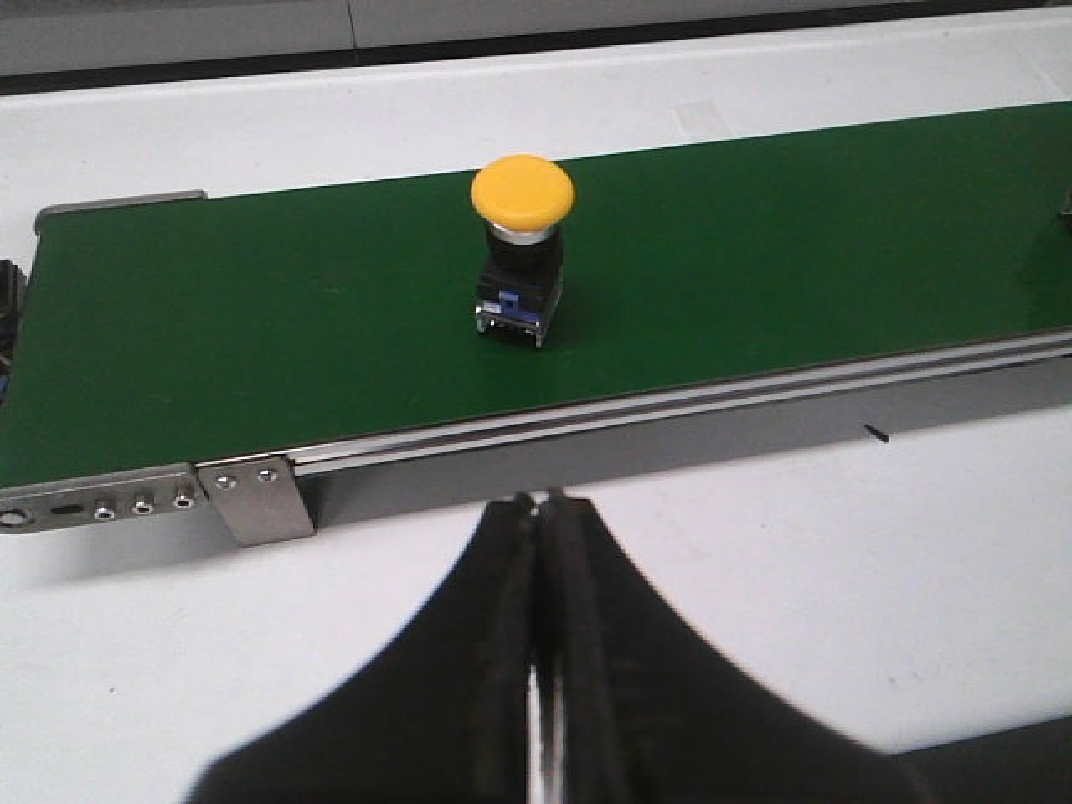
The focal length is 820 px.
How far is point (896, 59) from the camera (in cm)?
60.6
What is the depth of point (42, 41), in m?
0.536
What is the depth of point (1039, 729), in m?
0.331
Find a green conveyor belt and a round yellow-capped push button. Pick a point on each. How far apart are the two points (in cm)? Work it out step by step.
Green conveyor belt: pixel (198, 330), depth ≈ 35.4 cm
Round yellow-capped push button: pixel (523, 193), depth ≈ 30.0 cm
Difference in the image plane ≈ 14.8 cm
Depth difference = 35.4 − 30.0 = 5.4 cm
Total distance = √(difference in the image plane² + depth difference²) = √(14.8² + 5.4²) = 15.8 cm
